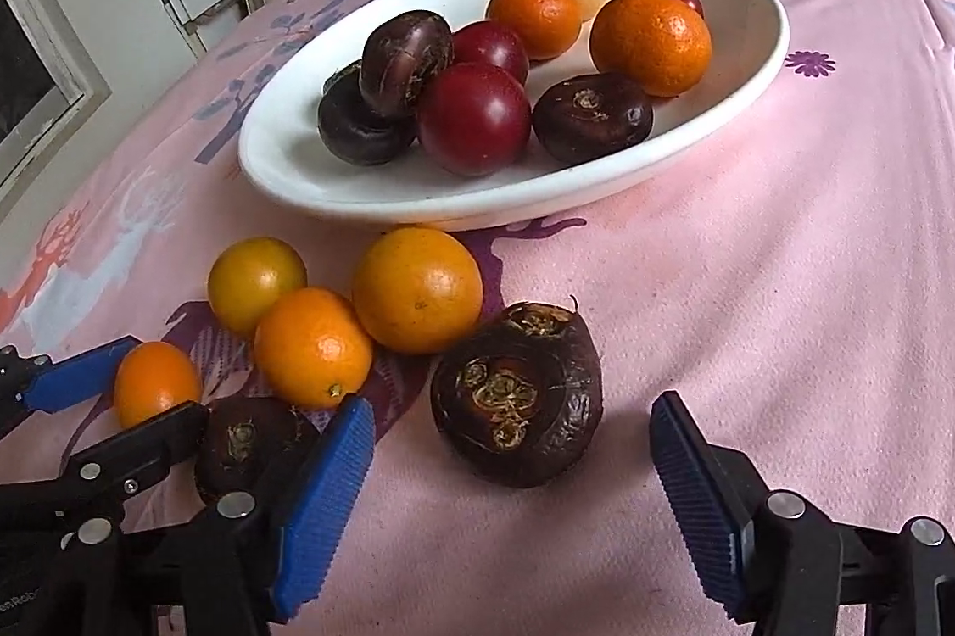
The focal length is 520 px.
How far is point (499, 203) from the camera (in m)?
0.14
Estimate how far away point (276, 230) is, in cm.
21.9
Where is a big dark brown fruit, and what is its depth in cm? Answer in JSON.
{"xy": [517, 388], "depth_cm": 11.4}
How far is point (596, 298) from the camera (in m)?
0.15
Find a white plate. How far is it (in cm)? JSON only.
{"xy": [282, 151], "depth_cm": 21.5}
